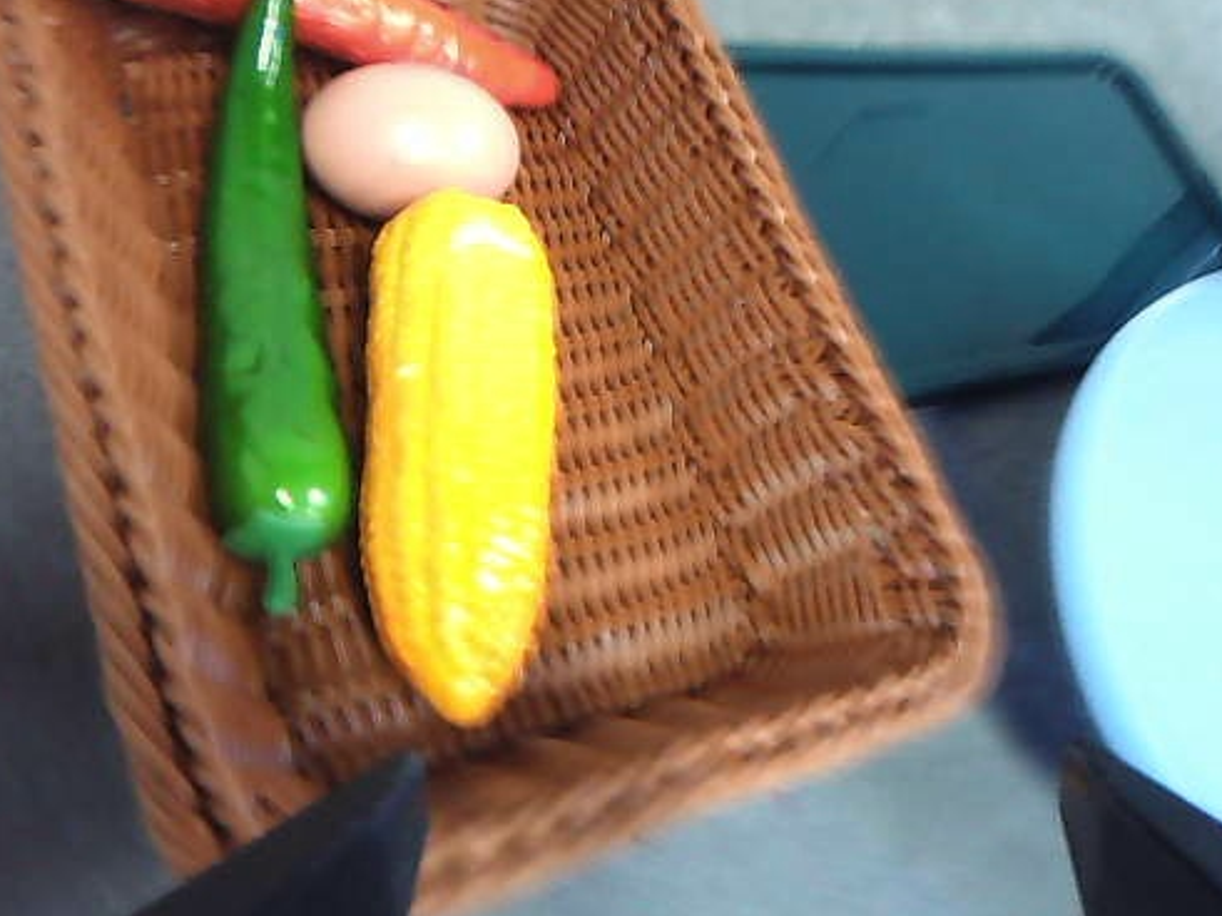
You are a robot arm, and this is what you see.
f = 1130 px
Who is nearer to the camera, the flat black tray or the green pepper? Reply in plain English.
The green pepper is nearer the lens.
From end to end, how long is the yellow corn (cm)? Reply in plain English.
13.3 centimeters.
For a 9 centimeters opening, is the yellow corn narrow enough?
Yes.
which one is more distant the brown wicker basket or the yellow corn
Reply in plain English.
The brown wicker basket, it's more distant.
